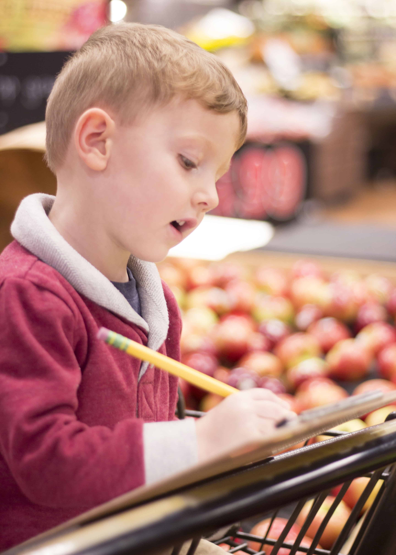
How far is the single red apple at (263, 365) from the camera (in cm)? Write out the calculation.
Edges: (243, 357), (280, 375)
Actual size ≈ 6.6 cm
Apparent size = √((280 − 243)² + (375 − 357)²) = 41 px
Focal length ≈ 1200 px
Distance from the camera = focal length × actual size ÷ apparent size = 1200 × 6.6 ÷ 41 = 193.2 cm
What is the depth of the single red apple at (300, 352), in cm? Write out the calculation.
Edges: (276, 356), (317, 340)
Actual size ≈ 7.2 cm
Apparent size = √((317 − 276)² + (356 − 340)²) = 44 px
Distance from the camera = focal length × actual size ÷ apparent size = 1200 × 7.2 ÷ 44 = 196.4 cm
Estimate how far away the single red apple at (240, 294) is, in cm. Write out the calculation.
Edges: (240, 280), (240, 312)
Actual size ≈ 5.9 cm
Apparent size = 312 − 280 = 32 px
Distance from the camera = focal length × actual size ÷ apparent size = 1200 × 5.9 ÷ 32 = 221.2 cm
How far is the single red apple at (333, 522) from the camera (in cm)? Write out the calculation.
Edges: (333, 496), (309, 537)
Actual size ≈ 6.0 cm
Apparent size = √((333 − 309)² + (537 − 496)²) = 48 px
Distance from the camera = focal length × actual size ÷ apparent size = 1200 × 6.0 ÷ 48 = 150.0 cm
